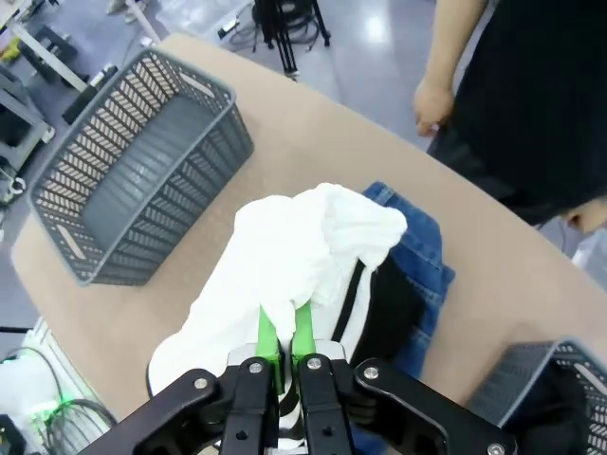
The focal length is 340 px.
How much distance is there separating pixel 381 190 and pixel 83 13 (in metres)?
3.238

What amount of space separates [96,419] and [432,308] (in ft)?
2.301

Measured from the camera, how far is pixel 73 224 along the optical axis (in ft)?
1.556

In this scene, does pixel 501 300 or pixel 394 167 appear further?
pixel 394 167

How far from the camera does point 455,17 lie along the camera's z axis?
0.398 m

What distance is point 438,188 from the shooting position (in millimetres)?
442

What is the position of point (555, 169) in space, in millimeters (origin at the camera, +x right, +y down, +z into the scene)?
(377, -100, 413)

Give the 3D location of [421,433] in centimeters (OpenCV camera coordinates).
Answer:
(3.3, 5.5, 8.1)

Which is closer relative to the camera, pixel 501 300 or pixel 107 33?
pixel 501 300

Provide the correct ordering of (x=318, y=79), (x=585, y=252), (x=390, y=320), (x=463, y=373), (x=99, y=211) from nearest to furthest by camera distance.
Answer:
(x=390, y=320) < (x=463, y=373) < (x=99, y=211) < (x=585, y=252) < (x=318, y=79)

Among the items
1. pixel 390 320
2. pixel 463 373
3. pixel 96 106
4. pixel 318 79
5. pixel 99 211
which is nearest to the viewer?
pixel 390 320

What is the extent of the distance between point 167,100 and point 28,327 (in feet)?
5.886

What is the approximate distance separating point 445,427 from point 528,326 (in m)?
0.407

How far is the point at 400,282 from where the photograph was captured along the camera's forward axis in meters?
0.350

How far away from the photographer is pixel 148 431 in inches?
2.96

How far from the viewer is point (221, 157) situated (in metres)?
0.435

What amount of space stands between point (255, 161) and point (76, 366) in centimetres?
45.3

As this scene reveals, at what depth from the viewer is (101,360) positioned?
1.505 ft

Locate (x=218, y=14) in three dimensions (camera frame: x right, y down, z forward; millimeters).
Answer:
(-487, -1272, 1663)

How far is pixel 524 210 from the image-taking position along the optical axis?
56.2 cm

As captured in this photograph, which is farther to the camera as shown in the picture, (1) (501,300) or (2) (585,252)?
(2) (585,252)

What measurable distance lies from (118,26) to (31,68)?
101.6 cm

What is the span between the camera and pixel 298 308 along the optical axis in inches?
5.32
